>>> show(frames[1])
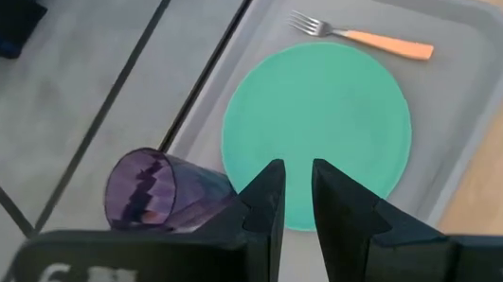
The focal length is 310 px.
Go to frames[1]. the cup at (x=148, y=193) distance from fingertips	27.6 centimeters.
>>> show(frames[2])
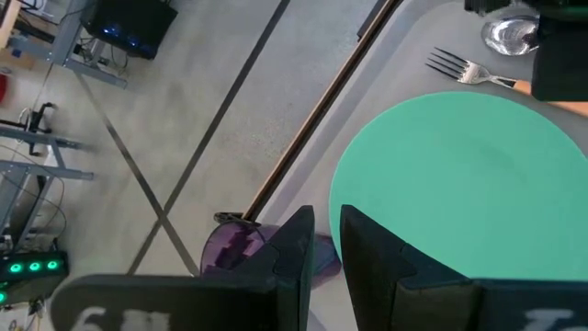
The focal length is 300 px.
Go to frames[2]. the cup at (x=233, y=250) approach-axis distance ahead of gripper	14.9 centimeters.
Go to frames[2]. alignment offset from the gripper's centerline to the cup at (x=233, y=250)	Left by 7.2 centimeters, down by 11.9 centimeters.
